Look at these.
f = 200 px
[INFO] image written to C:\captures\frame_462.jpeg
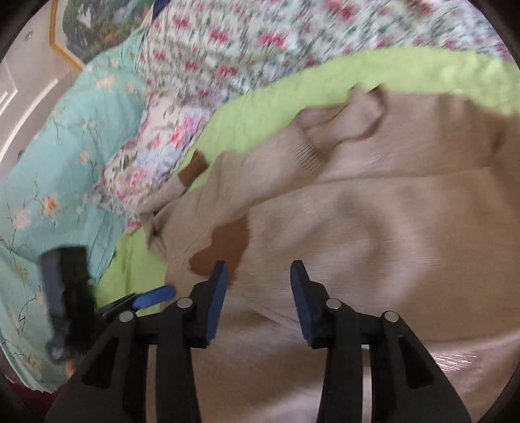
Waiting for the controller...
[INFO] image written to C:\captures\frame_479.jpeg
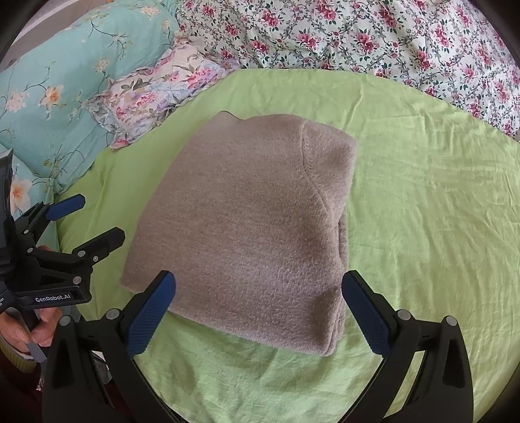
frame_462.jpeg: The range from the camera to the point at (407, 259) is 109 mm.
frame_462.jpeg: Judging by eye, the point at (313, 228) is 162 mm from the camera.
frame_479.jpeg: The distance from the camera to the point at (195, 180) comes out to 218 mm.
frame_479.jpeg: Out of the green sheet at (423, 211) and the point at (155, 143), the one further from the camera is the point at (155, 143).
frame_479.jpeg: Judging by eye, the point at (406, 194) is 226 mm from the camera.
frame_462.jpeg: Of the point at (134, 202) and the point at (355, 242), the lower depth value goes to the point at (355, 242).
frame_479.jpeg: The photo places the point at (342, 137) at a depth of 222 mm.
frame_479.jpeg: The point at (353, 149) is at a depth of 210 mm.
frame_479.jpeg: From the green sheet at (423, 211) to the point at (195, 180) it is 298 mm.
